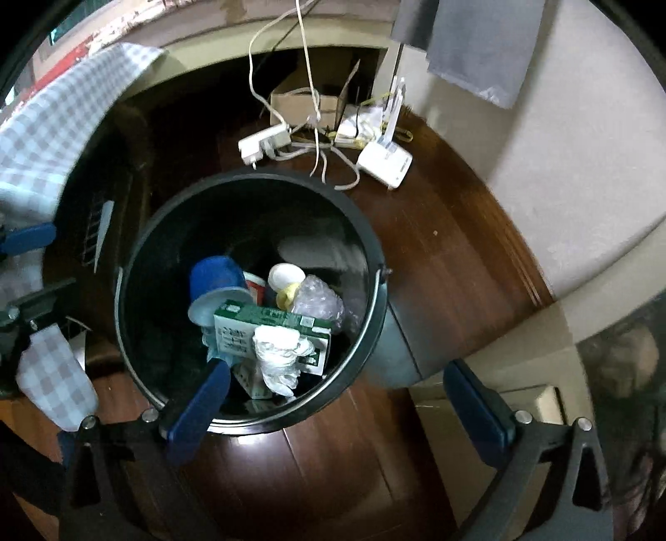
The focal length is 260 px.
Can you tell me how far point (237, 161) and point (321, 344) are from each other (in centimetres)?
55.8

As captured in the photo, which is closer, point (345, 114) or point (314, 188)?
point (314, 188)

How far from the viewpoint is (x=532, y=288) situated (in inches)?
17.33

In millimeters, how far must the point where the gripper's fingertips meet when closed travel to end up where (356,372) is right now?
38

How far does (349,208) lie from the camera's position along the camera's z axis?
0.710 ft

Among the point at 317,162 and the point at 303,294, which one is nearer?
the point at 303,294

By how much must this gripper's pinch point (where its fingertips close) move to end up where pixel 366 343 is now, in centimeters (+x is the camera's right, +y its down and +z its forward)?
(1.9, 0.2, 3.7)

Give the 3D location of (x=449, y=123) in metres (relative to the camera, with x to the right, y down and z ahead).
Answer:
(0.294, -0.422, 0.514)

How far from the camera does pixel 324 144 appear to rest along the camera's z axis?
23.19 inches

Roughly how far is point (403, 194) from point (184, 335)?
1.728 ft

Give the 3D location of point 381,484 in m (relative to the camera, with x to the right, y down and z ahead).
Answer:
(0.073, 0.321, 0.319)

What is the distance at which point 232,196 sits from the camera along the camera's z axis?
0.811ft

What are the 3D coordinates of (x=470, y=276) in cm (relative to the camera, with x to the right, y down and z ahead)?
(28.3, -2.3, 48.5)

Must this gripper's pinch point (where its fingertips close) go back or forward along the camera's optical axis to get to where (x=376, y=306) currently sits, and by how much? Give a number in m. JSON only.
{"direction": "forward", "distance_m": 0.048}

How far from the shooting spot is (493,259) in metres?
0.501

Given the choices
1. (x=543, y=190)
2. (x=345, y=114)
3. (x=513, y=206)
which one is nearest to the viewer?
(x=543, y=190)

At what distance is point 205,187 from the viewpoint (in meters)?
0.222

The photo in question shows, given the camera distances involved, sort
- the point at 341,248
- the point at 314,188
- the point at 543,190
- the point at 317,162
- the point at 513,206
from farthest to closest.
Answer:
the point at 317,162, the point at 513,206, the point at 543,190, the point at 341,248, the point at 314,188

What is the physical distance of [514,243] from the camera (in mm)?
463

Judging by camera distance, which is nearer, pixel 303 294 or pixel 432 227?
pixel 303 294

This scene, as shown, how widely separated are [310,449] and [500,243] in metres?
0.569

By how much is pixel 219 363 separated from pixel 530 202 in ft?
1.884

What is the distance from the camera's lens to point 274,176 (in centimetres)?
23.0

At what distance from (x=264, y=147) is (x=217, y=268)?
1.404 ft

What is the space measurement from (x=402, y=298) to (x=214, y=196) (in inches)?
13.80

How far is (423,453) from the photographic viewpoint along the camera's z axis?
341 millimetres

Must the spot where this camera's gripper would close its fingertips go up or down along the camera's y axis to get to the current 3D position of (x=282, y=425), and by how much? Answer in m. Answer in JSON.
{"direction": "down", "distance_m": 0.050}
